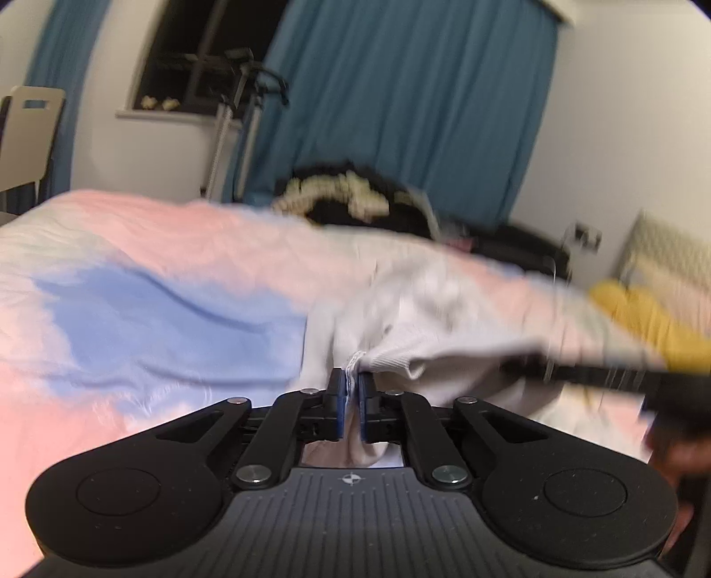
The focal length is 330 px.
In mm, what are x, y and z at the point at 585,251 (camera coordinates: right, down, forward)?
(1232, -242, 1422)

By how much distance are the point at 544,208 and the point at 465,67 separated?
3.117ft

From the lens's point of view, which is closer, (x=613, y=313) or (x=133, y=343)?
(x=133, y=343)

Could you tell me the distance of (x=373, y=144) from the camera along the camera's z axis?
5.336 ft

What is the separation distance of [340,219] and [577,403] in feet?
3.676

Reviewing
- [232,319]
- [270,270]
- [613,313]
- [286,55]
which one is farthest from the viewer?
[286,55]

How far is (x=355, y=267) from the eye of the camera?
1.867 feet

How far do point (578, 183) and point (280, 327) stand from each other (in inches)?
73.89

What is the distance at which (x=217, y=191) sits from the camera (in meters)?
1.383

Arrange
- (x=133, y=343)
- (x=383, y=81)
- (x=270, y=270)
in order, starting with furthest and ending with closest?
(x=383, y=81) → (x=270, y=270) → (x=133, y=343)

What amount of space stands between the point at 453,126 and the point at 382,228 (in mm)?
894

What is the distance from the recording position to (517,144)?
69.88 inches

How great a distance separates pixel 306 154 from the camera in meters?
1.570

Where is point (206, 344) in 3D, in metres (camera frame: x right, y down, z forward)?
(-0.126, 0.041, 0.270)

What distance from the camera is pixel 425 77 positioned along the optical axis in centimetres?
147.9

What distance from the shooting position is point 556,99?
5.106 feet

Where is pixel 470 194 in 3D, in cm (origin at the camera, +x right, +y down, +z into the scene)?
(72.9, -63.5, 188.1)

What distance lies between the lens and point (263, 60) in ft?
4.417

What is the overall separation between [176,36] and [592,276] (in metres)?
2.540

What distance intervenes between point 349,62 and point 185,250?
148.7 centimetres

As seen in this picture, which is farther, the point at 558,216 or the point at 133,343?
the point at 558,216

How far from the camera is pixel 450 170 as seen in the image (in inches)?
69.49

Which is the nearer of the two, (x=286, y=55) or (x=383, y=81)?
(x=286, y=55)
